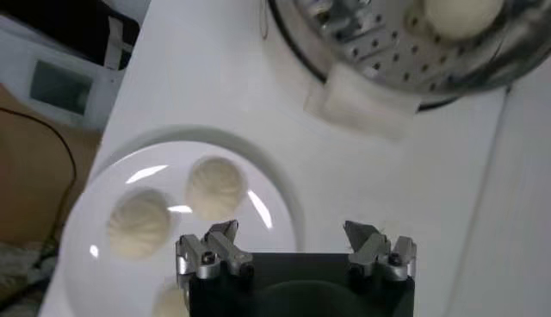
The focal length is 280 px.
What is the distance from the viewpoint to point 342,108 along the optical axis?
24.4 cm

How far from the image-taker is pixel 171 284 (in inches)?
16.26

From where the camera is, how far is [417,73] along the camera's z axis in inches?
12.19

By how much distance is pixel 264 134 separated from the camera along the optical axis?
43.3cm

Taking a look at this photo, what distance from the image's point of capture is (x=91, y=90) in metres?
0.884

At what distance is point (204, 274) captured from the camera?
0.141 m

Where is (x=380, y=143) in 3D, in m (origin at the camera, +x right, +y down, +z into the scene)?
(0.163, -0.026, 0.453)

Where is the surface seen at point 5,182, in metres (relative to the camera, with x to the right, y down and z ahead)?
(-0.998, 0.082, 1.023)

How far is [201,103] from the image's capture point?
1.384 ft

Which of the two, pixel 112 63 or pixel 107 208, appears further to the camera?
pixel 112 63

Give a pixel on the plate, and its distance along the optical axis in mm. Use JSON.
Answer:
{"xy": [284, 215], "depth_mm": 413}

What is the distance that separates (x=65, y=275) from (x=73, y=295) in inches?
1.21

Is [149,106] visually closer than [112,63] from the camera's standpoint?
Yes

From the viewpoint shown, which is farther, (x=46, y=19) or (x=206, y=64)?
(x=46, y=19)

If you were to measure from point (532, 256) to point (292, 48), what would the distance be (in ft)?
1.338

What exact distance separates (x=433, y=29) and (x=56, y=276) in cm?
57.6

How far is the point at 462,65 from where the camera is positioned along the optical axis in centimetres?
31.5

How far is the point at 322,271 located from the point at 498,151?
47.4cm
